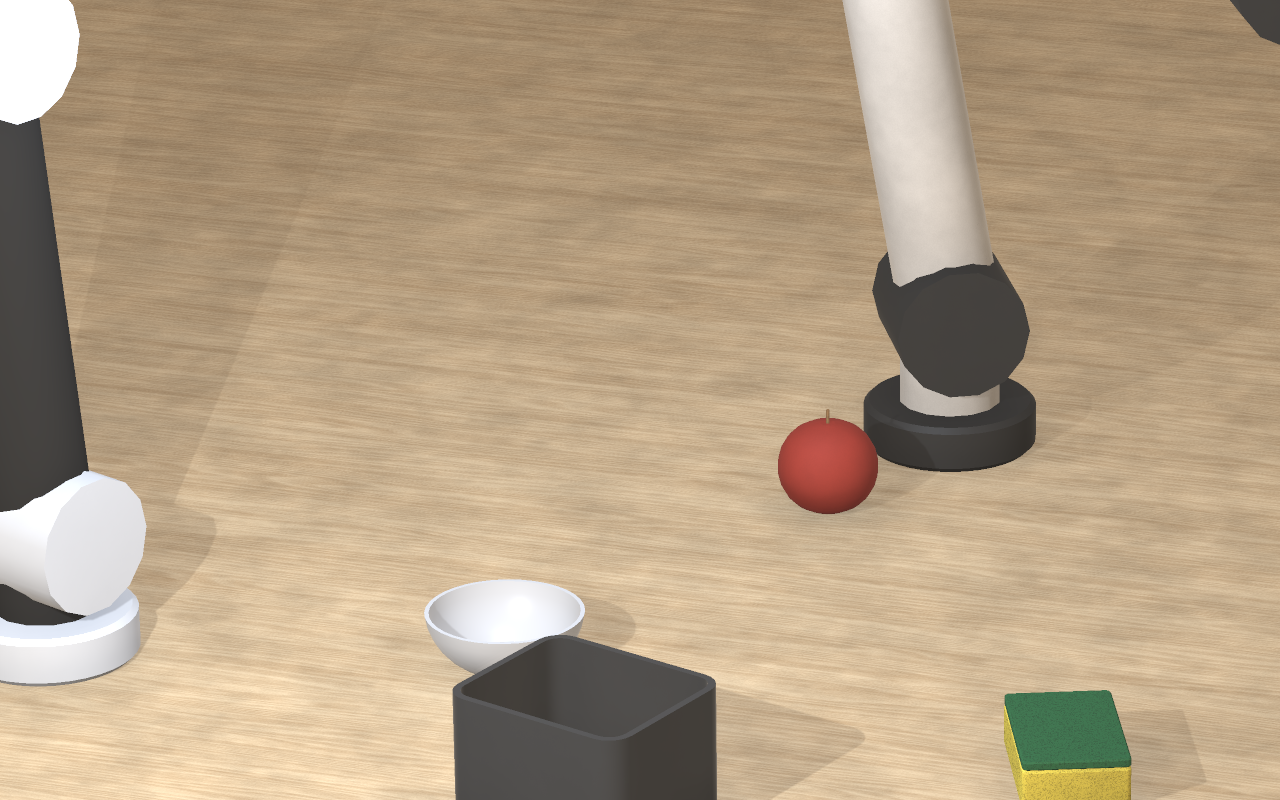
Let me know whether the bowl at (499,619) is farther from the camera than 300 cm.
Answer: Yes
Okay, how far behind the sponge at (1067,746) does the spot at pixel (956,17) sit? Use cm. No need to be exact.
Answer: 154
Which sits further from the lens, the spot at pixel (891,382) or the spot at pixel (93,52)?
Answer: spot at pixel (93,52)
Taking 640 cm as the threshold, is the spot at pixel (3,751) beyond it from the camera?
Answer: No
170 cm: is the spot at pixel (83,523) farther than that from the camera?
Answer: Yes
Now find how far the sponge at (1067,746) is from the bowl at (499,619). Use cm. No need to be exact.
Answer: 45
